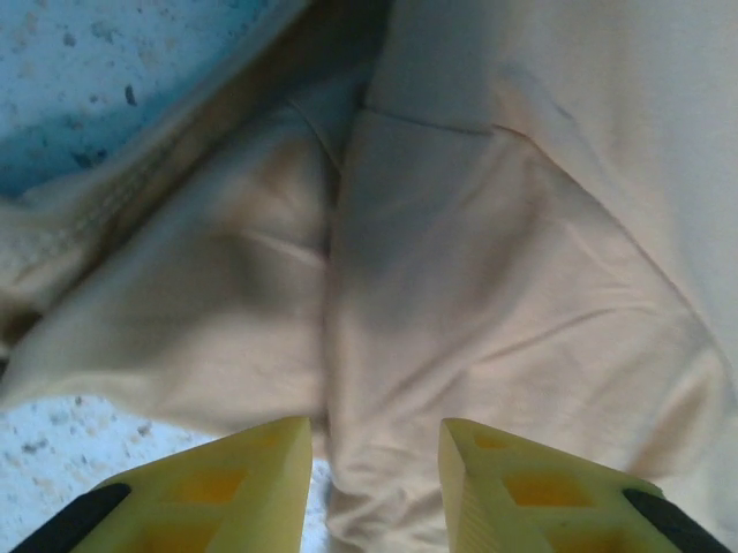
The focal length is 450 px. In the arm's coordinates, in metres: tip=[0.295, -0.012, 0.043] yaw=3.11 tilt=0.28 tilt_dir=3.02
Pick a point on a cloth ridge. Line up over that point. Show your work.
Cloth ridge: at (346, 346)
Going straight down, the gripper lands at: (350, 370)
Gap right in the picture ≈ 0.000 m
Gap up in the picture ≈ 0.007 m
Picture right, in the arm's axes = (cos(yaw), sin(yaw)) = (cos(3.11), sin(3.11)) = (-1.000, 0.032)
Picture up, in the arm's axes = (-sin(yaw), cos(yaw)) = (-0.032, -1.000)
Move = gap right × picture right + gap up × picture up = 0.000 × (-1.000, 0.032) + 0.007 × (-0.032, -1.000) = (0.000, -0.007) m
Target = tip + move = (0.295, -0.012) + (0.000, -0.007) = (0.295, -0.019) m
Distance to move = √(0.000² + (-0.007)²) = 0.007 m
Lined up already (within 0.02 m)? 0.007 < 0.02, so yes
